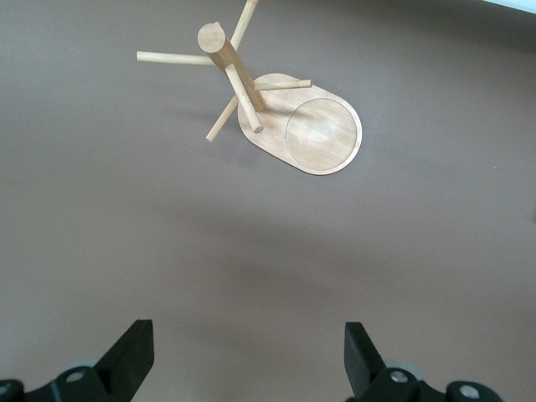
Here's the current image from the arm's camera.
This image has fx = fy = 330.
Prompt: left or right of the gripper, the rack at (276, 110)?
Response: right

Prompt: What up/down adjustment of the end effector, in its own frame, centers it on the rack at (276, 110) in millimetres?
Response: 188 up

Prompt: Can you tell how far the rack at (276, 110) is from the camera in millimetres? Number only.
Response: 551

